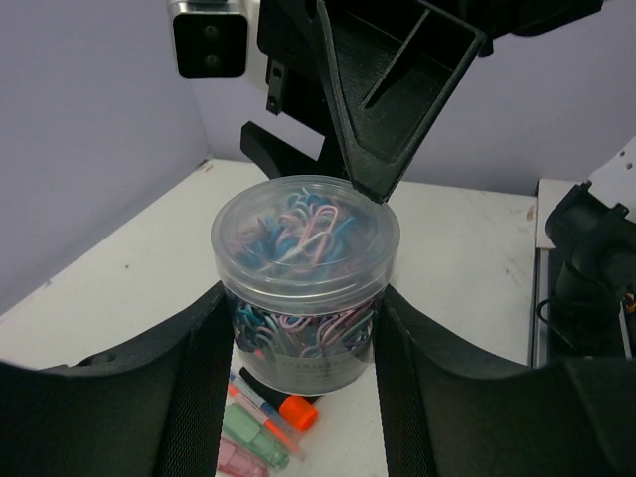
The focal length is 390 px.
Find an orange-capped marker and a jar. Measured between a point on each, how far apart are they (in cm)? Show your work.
Orange-capped marker: at (289, 407), depth ≈ 38.9 cm
Jar: at (305, 279), depth ≈ 9.9 cm
Offset across the image ≈ 16.1 cm
Depth offset = 38.9 - 9.9 = 29.0 cm
Straight-line distance = √(offset across the image² + depth offset²) = √(16.1² + 29.0²) = 33.2 cm
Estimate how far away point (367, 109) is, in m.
0.135
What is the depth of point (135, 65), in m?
0.731
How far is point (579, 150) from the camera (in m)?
0.620
